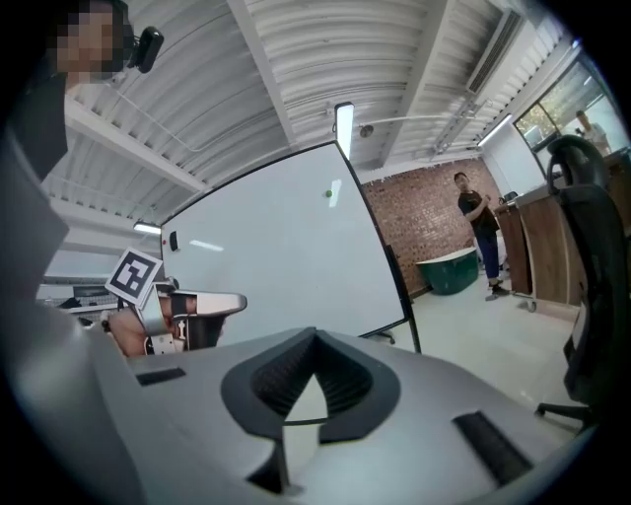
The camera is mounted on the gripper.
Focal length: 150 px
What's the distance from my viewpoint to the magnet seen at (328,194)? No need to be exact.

63 cm

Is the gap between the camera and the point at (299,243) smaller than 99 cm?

Yes

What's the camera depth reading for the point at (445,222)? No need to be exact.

252 cm

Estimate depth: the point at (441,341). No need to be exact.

122 cm

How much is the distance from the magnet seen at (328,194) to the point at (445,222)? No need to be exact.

328 cm

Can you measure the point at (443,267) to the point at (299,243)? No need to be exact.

257 cm

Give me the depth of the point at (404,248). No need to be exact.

260 cm

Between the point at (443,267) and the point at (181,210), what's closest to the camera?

The point at (181,210)

